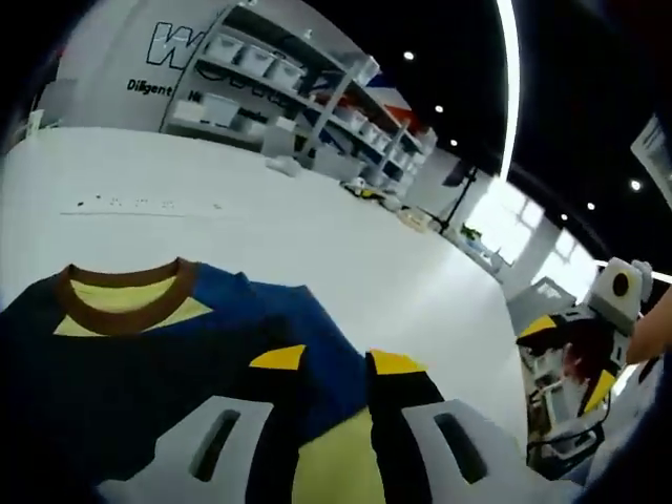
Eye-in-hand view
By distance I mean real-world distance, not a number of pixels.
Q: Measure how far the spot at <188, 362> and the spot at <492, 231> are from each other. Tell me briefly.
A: Around 6.09 m, point to point.
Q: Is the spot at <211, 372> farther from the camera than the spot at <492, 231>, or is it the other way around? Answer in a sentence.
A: The farther one is the spot at <492, 231>.
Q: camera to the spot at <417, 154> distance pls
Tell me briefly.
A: Roughly 4.41 m from the viewpoint.
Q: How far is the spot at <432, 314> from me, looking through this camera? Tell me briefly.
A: 0.36 m from the camera.
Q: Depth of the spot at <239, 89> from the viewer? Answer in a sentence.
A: Its depth is about 1.77 m.
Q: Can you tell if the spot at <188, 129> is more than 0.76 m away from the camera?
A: yes
